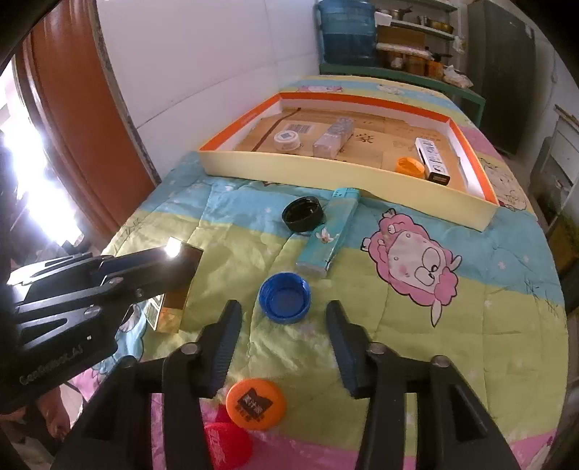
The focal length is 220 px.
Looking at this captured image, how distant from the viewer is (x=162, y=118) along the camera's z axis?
0.231 m

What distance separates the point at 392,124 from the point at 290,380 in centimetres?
34.6

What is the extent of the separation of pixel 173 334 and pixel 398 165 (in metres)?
0.242

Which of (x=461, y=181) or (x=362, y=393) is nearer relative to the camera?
(x=362, y=393)

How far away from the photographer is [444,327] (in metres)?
0.107

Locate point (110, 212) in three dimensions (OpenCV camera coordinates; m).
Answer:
(-0.213, -0.043, 0.208)

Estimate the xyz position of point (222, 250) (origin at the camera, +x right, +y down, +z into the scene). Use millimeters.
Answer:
(-48, 3, 166)

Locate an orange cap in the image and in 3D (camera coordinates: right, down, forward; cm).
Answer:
(255, 404), at (-1.5, 7.6, 8.8)

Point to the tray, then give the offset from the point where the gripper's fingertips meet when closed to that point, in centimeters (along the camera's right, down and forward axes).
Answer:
(325, 170), offset (3.2, -10.0, 4.5)

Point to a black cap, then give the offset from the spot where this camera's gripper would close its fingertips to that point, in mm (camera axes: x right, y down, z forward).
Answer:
(302, 213), offset (12, -62, 40)

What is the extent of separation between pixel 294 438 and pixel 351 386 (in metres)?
0.058

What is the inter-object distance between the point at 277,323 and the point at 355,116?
32.1cm

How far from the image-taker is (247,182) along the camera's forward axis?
214 millimetres

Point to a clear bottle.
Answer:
(333, 137)

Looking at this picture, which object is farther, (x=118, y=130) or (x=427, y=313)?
(x=118, y=130)

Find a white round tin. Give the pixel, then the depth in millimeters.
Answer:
[286, 140], 231 millimeters

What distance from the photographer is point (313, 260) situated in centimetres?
14.1

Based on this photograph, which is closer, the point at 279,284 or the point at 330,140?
the point at 279,284

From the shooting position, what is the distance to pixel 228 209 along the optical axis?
0.631 feet

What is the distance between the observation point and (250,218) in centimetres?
18.1

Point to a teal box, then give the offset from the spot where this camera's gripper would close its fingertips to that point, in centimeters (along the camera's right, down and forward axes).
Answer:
(327, 233), offset (2.8, -4.6, 2.2)

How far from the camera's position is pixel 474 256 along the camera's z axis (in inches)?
5.18

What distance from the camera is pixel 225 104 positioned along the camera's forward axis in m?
0.336
